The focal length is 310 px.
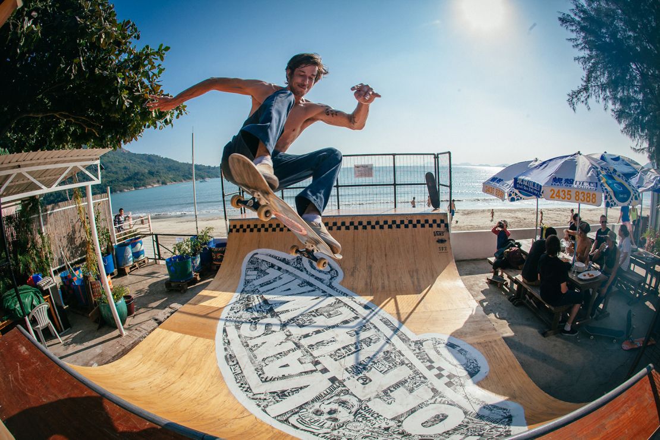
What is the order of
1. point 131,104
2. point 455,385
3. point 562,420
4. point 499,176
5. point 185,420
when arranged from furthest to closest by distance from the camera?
point 499,176
point 131,104
point 455,385
point 185,420
point 562,420

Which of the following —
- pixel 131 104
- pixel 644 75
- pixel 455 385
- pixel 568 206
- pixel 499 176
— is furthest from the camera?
pixel 568 206

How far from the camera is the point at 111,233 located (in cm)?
988

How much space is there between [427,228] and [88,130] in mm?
7900

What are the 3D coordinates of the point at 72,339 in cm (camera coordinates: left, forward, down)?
(521, 621, 243)

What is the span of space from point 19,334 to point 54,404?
131cm

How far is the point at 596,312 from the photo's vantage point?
231 inches

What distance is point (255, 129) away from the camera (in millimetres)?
2475

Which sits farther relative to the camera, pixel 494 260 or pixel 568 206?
pixel 568 206

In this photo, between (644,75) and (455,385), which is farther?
(644,75)

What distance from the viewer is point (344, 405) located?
3.41 meters

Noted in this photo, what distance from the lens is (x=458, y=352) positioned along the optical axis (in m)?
4.29

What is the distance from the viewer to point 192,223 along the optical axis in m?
32.0

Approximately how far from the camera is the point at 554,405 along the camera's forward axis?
345 centimetres

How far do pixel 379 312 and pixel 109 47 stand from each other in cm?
672

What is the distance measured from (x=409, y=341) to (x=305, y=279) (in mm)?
2824

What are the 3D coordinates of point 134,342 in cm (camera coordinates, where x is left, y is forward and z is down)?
(361, 564, 225)

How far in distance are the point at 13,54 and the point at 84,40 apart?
3.27 ft

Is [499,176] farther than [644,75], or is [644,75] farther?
[644,75]

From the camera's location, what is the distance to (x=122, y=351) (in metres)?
5.44

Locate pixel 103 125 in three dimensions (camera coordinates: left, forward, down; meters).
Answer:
(4.45, 6.01, -1.86)

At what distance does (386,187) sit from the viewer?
33.4 feet

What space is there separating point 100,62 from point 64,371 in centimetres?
533
